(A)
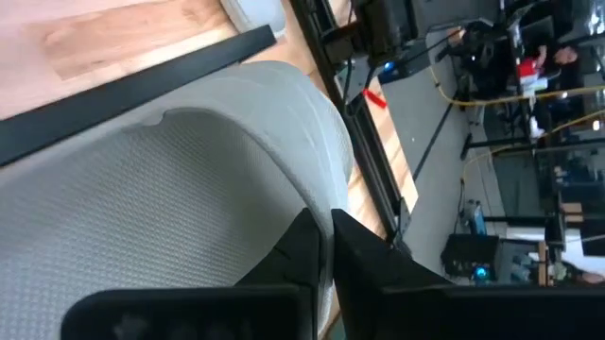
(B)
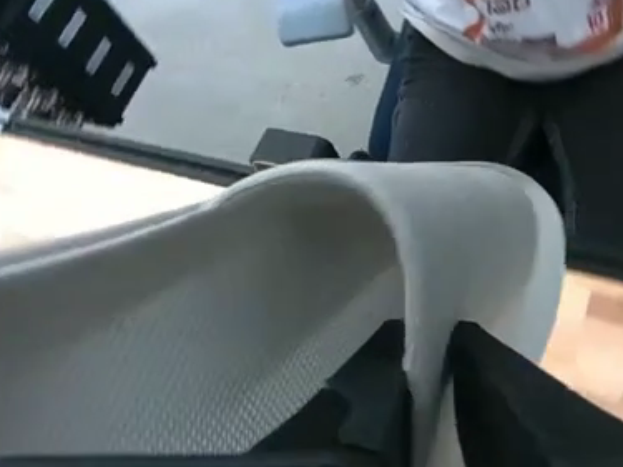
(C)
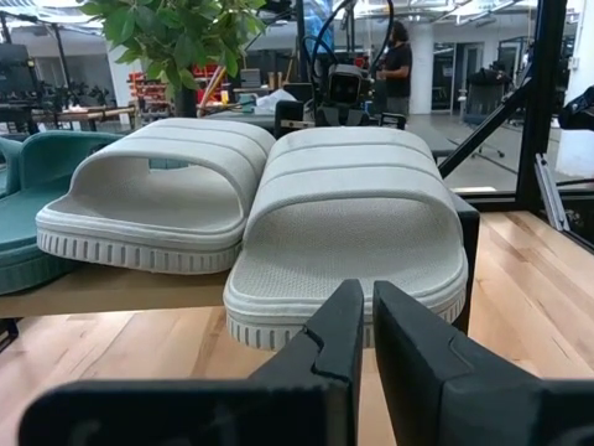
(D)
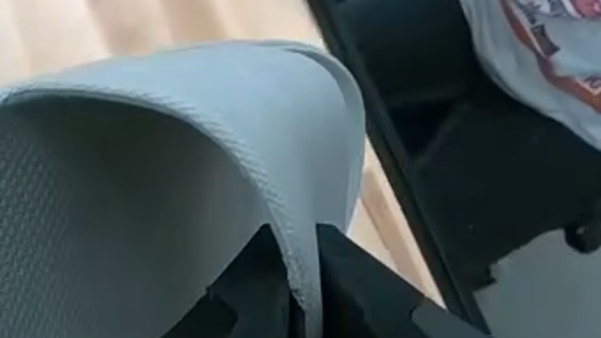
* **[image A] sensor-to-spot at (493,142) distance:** 13 ft
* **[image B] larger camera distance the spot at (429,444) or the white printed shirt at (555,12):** the white printed shirt at (555,12)
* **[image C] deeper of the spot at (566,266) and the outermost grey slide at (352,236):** the spot at (566,266)
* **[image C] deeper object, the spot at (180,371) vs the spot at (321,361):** the spot at (180,371)
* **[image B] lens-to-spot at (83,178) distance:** 2 ft
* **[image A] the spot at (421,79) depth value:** 11 ft
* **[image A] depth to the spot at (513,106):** 12 ft
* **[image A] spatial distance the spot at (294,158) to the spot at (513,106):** 15 ft
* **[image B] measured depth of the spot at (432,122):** 2 ft
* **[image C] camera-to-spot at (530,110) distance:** 2 ft
